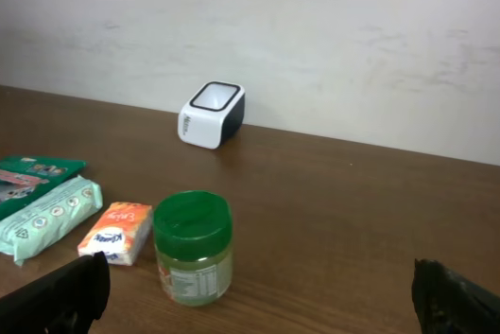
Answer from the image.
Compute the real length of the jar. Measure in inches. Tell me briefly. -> Tip to tip, the jar measures about 4.0 inches.
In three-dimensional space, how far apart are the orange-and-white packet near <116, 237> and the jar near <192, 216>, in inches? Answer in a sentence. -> The distance from the orange-and-white packet near <116, 237> to the jar near <192, 216> is 4.3 inches.
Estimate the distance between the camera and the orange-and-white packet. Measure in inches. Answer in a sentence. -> From the viewpoint of this photo, the orange-and-white packet is 12.2 inches away.
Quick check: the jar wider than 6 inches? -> Nope
